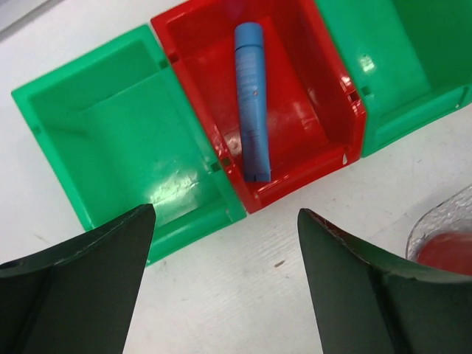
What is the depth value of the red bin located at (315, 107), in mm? 291
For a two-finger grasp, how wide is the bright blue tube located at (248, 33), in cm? 2.6
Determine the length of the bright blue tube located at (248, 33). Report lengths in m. 0.147
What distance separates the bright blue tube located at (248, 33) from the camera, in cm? 26.7
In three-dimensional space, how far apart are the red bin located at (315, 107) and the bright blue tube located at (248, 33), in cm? 9.6
